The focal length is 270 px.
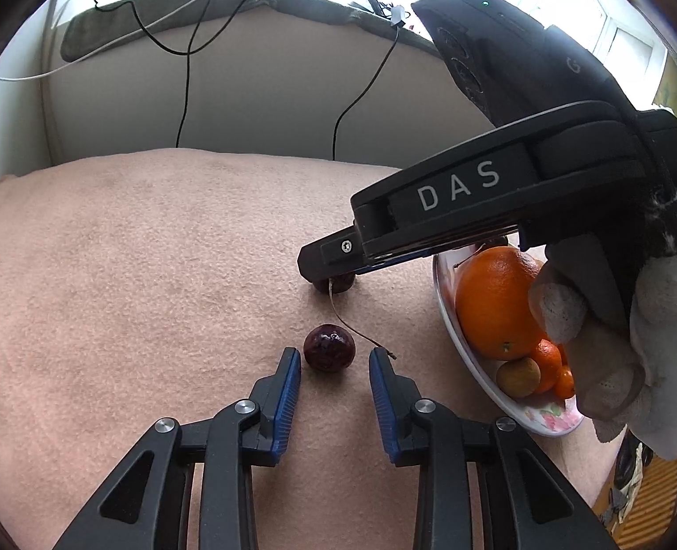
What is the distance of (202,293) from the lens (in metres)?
0.13

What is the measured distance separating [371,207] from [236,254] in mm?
109

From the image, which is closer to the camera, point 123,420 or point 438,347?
point 123,420

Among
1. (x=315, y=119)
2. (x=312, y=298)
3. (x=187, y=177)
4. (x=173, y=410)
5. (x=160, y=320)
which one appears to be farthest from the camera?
(x=315, y=119)

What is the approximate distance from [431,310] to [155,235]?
0.19m

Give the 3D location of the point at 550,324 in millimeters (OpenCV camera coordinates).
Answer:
(81, 18, 79)

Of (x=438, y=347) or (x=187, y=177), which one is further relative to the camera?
(x=187, y=177)

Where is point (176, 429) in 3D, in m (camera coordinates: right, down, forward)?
(-0.046, 0.043, 0.058)

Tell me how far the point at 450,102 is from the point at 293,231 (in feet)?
1.33

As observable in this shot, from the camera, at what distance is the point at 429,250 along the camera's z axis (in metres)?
0.09

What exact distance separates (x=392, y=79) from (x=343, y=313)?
374 mm

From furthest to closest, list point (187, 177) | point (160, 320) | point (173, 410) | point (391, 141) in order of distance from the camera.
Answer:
point (391, 141)
point (187, 177)
point (160, 320)
point (173, 410)

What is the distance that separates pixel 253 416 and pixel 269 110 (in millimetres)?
381

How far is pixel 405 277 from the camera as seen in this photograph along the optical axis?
0.19 metres

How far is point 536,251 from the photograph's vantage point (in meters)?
0.29

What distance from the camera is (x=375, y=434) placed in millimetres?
111

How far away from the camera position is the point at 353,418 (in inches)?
4.49

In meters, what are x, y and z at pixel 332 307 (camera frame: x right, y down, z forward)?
(-0.003, 0.019, 0.154)

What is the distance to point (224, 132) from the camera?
32.7cm

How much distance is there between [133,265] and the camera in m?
0.13

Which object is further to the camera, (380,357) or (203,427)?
(380,357)

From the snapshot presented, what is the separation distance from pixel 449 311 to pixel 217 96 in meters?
0.37

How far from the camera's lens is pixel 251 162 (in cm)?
22.8
